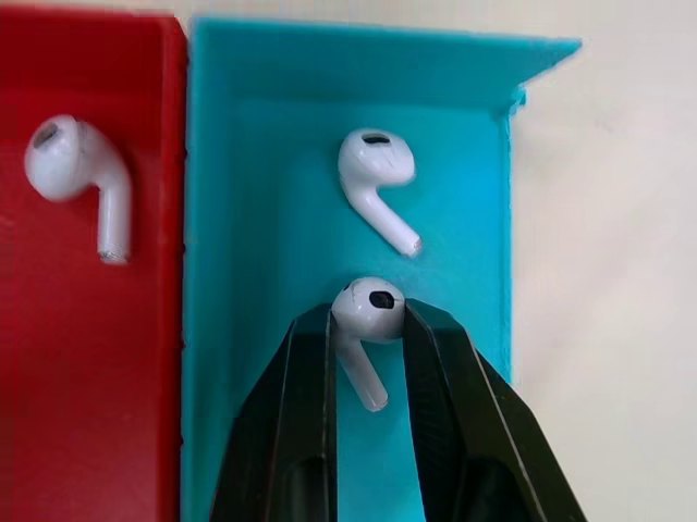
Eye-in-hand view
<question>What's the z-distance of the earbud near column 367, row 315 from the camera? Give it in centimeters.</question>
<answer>9.4 centimeters</answer>
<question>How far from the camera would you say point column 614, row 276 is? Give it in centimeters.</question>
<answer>12.9 centimeters</answer>
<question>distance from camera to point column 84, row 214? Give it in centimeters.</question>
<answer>11.4 centimeters</answer>
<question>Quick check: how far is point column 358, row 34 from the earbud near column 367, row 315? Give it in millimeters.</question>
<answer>58 millimeters</answer>
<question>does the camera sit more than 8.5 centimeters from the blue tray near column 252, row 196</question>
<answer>yes</answer>
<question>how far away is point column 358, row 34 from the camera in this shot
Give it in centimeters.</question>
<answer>8.5 centimeters</answer>
